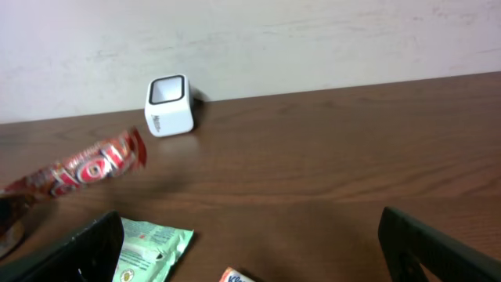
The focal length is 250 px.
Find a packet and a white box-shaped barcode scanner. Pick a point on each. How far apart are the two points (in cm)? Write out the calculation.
Packet: at (155, 243), depth ≈ 26.1 cm
White box-shaped barcode scanner: at (169, 99), depth ≈ 49.4 cm
Difference in the image plane ≈ 19.5 cm
Depth difference = 49.4 - 26.1 = 23.3 cm
Total distance = sqrt(difference in the image plane^2 + depth difference^2) = sqrt(19.5^2 + 23.3^2) = 30.4 cm
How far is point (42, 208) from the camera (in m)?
0.377
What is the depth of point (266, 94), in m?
0.597
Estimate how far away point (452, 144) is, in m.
0.353
